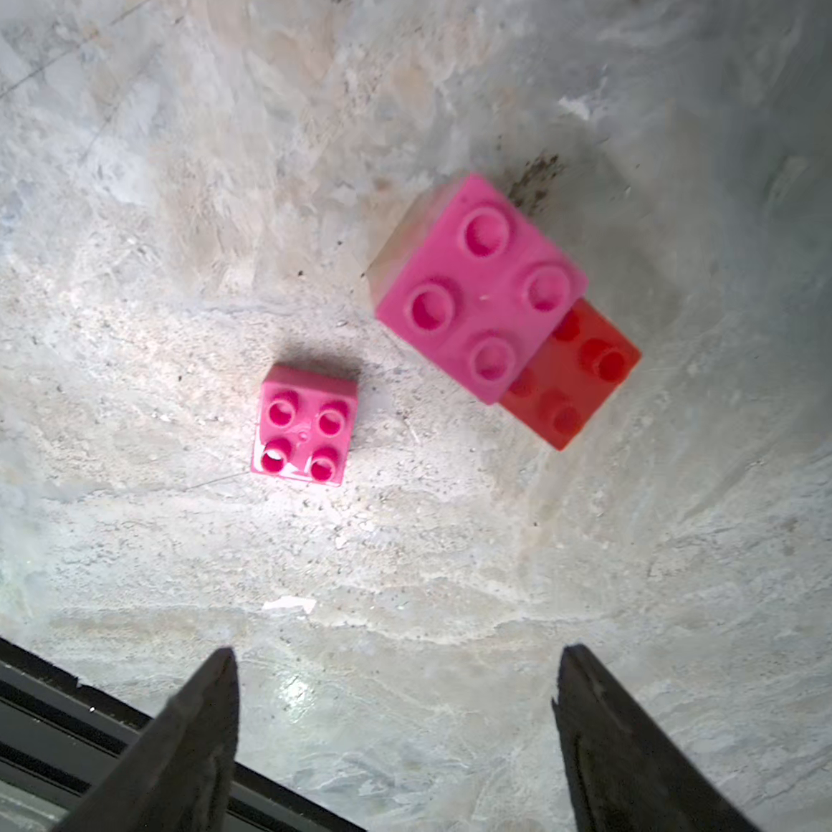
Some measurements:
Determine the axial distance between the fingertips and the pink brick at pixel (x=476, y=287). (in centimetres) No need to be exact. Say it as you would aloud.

Three centimetres.

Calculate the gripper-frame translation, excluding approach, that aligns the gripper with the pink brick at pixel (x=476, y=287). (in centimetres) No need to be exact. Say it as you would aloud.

Two centimetres to the right, six centimetres up.

